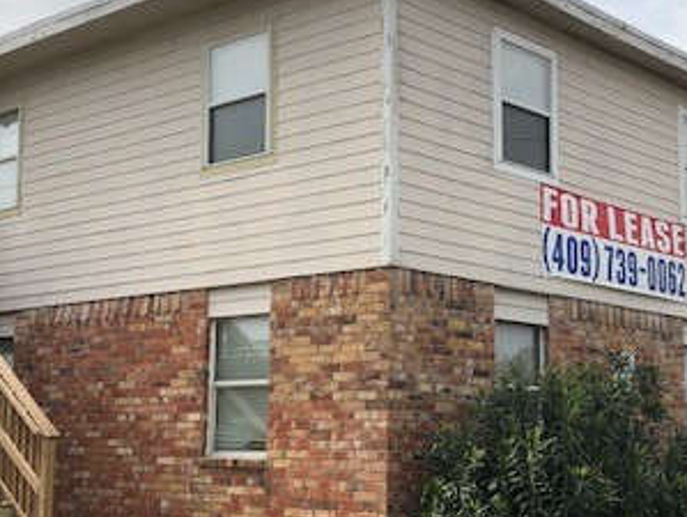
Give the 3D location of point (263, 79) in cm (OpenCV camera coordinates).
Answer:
(-79, -177, 1176)

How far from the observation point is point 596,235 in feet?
42.1

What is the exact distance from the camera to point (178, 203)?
1238 centimetres

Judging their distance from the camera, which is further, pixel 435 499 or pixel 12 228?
pixel 12 228

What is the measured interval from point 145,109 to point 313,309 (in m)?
3.47

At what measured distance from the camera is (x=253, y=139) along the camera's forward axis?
38.7ft

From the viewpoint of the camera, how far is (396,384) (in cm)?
1013

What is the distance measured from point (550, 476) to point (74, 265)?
6.58 metres

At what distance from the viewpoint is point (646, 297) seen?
1350cm

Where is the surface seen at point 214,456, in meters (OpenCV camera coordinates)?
(-1.25, 1.92, 11.57)

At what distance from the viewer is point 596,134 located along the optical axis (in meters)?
13.0

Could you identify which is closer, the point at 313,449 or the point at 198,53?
the point at 313,449

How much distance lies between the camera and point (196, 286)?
1202cm

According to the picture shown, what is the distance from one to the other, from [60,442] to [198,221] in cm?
312

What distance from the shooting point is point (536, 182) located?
39.5 feet

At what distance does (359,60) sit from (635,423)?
4043 millimetres

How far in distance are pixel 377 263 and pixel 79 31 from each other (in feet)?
15.9

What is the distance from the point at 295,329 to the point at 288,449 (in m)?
1.09

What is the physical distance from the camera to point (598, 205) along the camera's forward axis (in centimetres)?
1291

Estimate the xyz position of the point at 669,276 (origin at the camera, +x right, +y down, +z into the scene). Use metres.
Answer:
(3.86, 0.22, 13.89)

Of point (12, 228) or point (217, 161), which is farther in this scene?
point (12, 228)

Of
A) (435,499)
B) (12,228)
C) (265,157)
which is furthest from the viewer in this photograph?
(12,228)

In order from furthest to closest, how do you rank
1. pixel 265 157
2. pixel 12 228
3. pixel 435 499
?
pixel 12 228
pixel 265 157
pixel 435 499
